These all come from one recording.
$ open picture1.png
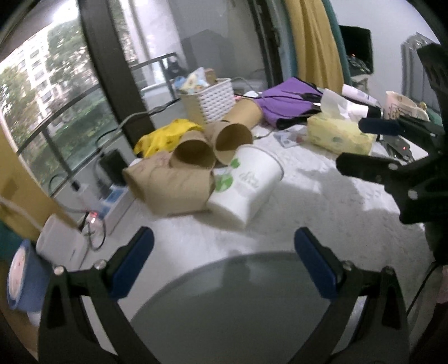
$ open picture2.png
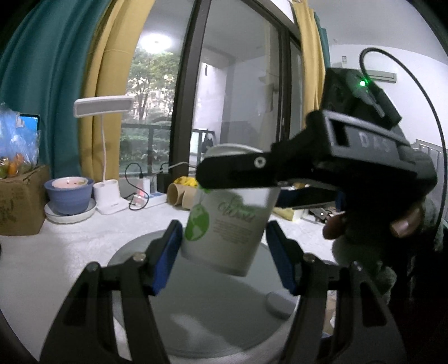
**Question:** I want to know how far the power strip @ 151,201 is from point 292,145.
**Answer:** Approx. 0.521 m.

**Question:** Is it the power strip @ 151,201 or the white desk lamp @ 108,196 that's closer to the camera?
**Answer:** The white desk lamp.

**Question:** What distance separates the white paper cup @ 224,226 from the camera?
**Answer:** Approx. 0.097 m.

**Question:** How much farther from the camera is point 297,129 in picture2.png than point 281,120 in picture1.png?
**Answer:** 0.949 m.

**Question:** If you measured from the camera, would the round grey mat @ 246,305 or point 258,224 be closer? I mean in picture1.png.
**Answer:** The round grey mat @ 246,305.

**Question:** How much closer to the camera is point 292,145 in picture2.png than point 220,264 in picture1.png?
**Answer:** 0.109 m.

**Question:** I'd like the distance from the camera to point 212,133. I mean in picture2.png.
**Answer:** Approx. 0.842 m.

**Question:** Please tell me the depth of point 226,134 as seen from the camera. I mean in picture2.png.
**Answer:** Approx. 0.913 m.

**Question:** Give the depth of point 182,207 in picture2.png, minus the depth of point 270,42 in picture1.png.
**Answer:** -0.148 m.

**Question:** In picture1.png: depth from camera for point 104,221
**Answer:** Approx. 0.236 m.

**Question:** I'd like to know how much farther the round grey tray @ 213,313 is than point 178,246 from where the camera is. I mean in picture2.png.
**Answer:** Approx. 0.066 m.

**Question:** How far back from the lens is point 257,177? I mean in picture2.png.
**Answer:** Approx. 0.081 m.

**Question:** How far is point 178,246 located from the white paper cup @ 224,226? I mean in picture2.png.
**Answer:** Approx. 0.034 m.

